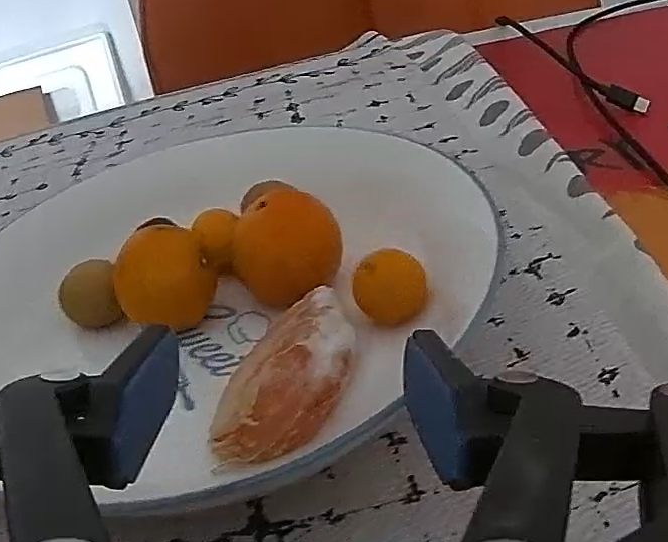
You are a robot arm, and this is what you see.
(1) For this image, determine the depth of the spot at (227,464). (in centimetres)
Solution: 21.0 cm
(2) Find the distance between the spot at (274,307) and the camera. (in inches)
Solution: 10.8 in
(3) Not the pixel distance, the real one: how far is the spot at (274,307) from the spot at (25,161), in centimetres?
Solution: 27.2 cm
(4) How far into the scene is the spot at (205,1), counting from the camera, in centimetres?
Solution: 68.0 cm
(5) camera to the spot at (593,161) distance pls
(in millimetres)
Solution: 331 mm
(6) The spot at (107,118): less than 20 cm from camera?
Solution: no
